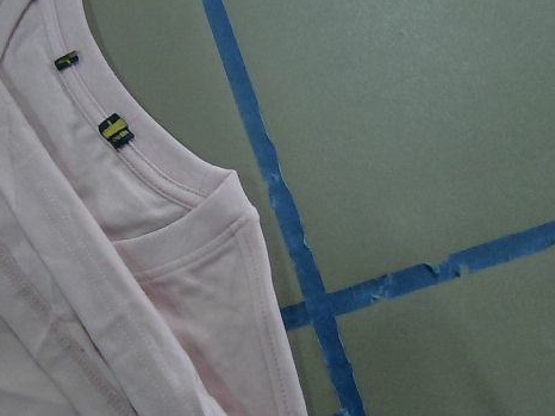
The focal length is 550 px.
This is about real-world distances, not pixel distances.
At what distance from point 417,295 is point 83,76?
19.1 cm

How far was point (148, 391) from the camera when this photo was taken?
0.230 meters

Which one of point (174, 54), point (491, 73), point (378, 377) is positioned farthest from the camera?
point (174, 54)

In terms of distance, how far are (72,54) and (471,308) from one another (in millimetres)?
224

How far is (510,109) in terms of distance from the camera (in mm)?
242

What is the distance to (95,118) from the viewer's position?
0.267m

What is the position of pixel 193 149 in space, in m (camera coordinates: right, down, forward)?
(-0.040, -0.028, 0.258)

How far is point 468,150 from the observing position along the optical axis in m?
0.240

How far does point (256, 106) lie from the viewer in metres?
0.258

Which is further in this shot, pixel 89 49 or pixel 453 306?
pixel 89 49

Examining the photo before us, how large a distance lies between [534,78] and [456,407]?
0.466 feet

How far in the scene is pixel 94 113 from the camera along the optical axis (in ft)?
0.878

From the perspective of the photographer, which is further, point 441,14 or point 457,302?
point 441,14

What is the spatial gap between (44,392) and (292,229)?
13.0cm

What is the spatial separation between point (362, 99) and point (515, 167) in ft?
0.232

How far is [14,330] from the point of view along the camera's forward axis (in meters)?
0.247

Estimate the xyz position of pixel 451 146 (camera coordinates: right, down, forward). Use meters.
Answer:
(0.075, -0.027, 0.242)

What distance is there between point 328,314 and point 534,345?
8.0 cm

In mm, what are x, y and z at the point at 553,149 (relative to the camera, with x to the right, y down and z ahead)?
(115, -24, 235)

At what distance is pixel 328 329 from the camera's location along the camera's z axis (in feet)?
0.760

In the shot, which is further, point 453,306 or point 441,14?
point 441,14

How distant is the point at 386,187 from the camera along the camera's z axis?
0.792 feet

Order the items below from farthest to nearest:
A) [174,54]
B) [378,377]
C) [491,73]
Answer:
[174,54] > [491,73] > [378,377]
